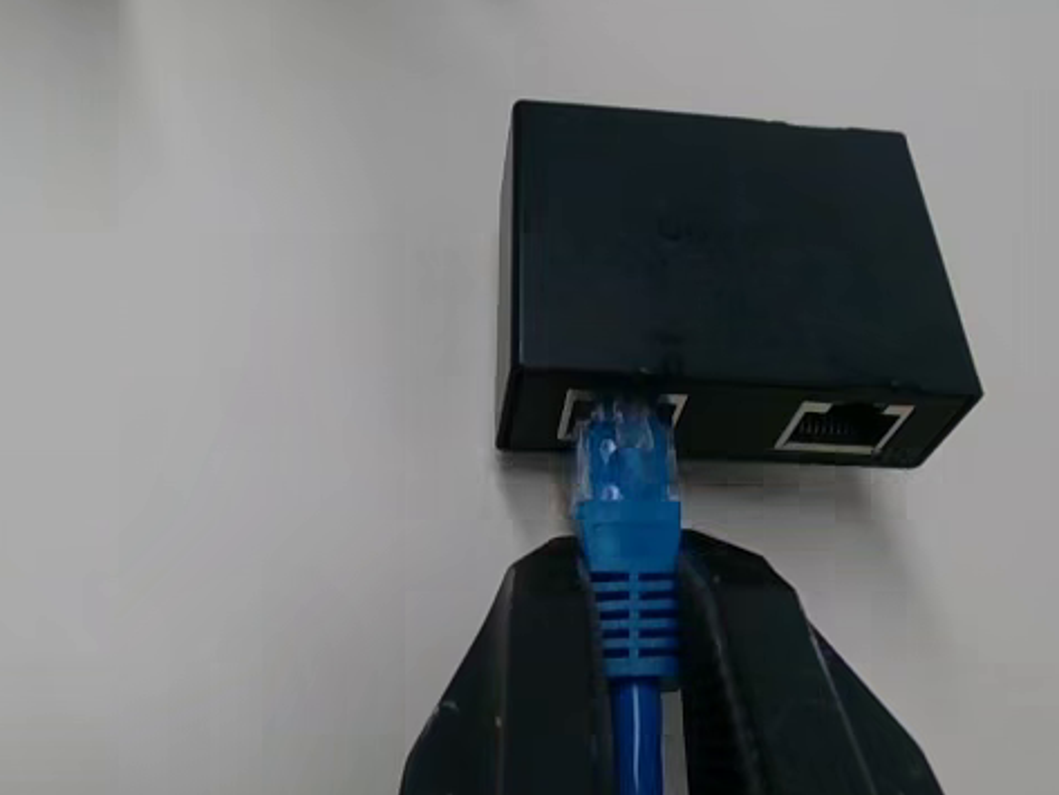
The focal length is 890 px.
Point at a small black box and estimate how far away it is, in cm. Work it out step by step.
Pixel: (739, 272)
Edges: (503, 275), (953, 295)
Size in pixels = √((953 - 503)² + (295 - 275)²) = 450 px
True size ≈ 5.2 cm
Depth = focal length · true size / size in pixels = 890 · 5.2 / 450 = 10.3 cm
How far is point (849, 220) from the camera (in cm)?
10.7
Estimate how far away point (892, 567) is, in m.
0.108
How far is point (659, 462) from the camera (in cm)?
9.2
